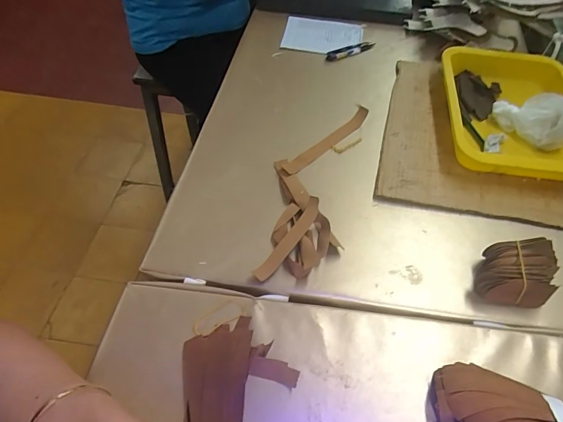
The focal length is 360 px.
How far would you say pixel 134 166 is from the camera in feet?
4.355

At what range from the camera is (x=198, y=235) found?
1.407ft

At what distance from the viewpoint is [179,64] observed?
77.4 cm

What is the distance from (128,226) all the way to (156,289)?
0.950 meters

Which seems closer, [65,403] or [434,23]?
[65,403]

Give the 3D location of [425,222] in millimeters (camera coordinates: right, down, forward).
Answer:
(177, 15, 435)

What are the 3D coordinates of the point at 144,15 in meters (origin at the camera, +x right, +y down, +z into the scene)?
(-0.251, -0.360, 0.720)

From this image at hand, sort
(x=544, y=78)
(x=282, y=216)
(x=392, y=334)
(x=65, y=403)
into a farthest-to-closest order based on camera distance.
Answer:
(x=544, y=78)
(x=282, y=216)
(x=392, y=334)
(x=65, y=403)

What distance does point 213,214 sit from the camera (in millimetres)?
450

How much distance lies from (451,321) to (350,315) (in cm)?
11.0

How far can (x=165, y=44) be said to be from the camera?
74.8cm

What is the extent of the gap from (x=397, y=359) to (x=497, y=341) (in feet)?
0.352

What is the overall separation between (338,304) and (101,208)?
1129 millimetres

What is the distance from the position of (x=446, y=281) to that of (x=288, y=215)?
0.197 metres

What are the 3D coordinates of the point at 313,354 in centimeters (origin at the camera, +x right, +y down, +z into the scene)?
(3.2, 13.9, 34.5)

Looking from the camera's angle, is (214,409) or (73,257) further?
(73,257)

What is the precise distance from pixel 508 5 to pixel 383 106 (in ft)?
0.838

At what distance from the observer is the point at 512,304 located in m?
0.364

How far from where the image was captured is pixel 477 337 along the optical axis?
35.1 centimetres

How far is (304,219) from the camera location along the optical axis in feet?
1.390

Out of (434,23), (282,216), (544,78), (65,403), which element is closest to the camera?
(65,403)

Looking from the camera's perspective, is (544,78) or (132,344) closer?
(132,344)

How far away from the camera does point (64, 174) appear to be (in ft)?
4.455
